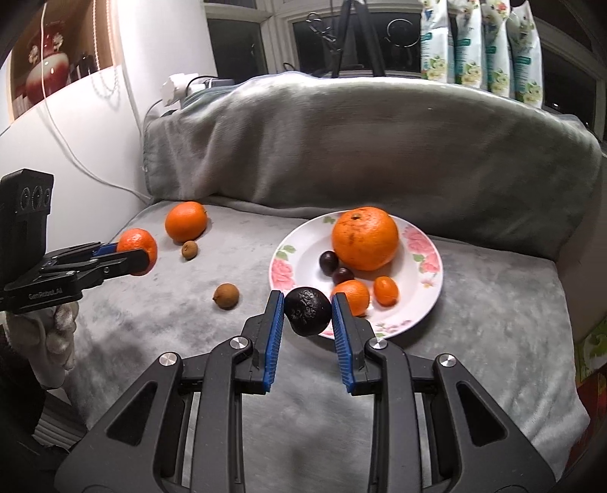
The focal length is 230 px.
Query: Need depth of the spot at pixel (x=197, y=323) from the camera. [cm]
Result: 23.1 cm
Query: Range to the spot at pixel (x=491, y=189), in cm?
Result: 20.6 cm
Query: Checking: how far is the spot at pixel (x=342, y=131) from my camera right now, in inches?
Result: 9.9 in
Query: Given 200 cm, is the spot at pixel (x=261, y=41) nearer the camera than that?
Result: yes
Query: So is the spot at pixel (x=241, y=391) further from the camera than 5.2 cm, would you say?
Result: yes
